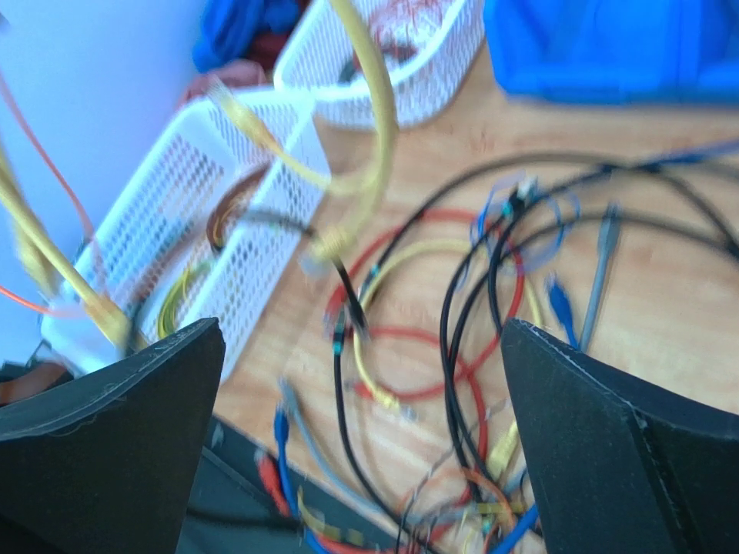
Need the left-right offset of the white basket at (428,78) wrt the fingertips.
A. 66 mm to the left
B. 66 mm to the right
B.
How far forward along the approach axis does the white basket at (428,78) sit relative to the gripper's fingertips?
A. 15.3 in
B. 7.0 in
A.
